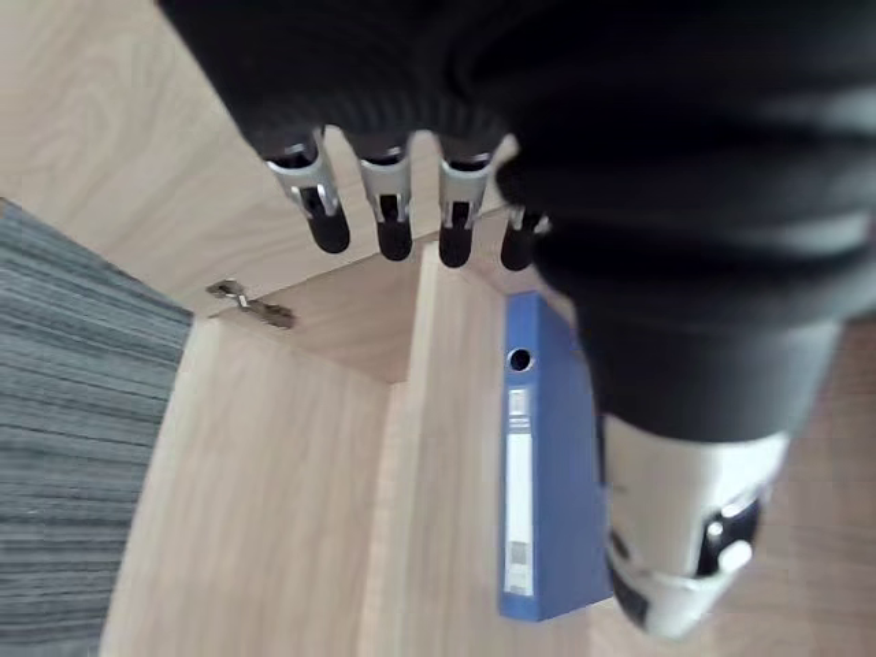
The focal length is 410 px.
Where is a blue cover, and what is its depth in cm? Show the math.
Position in the image: (555, 575)
Endpoints: (555, 312), (555, 616)
Span in the image = 616 - 312 = 304 px
True span ≈ 25.9 cm
Depth = focal length * true span / span in the image = 410 * 25.9 / 304 = 34.9 cm
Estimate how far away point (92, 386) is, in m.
0.49
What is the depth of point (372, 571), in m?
0.65
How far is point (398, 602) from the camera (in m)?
0.24
